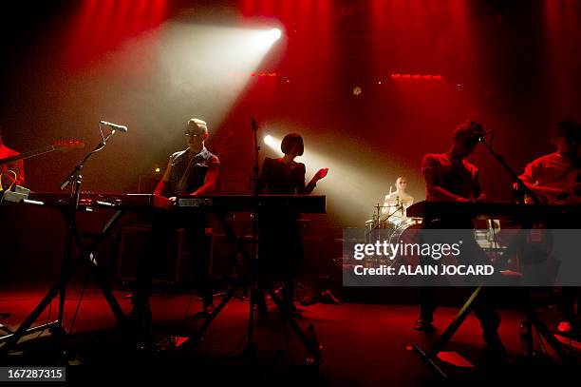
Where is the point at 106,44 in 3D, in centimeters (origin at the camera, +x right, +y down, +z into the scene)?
(-350, -284, 652)

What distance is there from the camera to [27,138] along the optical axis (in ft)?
22.7

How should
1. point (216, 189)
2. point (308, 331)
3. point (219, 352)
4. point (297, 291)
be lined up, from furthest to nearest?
1. point (216, 189)
2. point (297, 291)
3. point (308, 331)
4. point (219, 352)

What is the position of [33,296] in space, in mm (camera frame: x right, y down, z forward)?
(-3779, 1509, 5031)

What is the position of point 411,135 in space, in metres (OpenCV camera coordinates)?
(3.49, -1.67, 9.86)

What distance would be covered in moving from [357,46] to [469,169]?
16.4 feet

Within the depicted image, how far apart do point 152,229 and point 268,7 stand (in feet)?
16.6

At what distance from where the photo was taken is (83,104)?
7.16 meters

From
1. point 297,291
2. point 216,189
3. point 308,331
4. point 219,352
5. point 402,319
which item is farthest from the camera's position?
point 216,189

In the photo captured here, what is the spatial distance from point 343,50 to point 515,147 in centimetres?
492

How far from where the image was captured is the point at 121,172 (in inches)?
301

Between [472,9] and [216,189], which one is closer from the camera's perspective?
[472,9]

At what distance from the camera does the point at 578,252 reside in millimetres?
3371

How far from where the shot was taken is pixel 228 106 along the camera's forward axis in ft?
29.4

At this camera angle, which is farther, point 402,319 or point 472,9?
point 472,9

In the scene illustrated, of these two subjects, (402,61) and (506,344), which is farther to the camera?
(402,61)

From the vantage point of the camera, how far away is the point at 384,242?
24.0ft

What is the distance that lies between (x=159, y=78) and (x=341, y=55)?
4158 millimetres

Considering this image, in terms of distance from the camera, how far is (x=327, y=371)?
7.91ft

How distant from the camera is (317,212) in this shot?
253 cm

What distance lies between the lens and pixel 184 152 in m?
4.33

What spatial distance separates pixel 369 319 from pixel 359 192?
20.9 feet

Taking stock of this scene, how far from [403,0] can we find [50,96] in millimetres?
7042
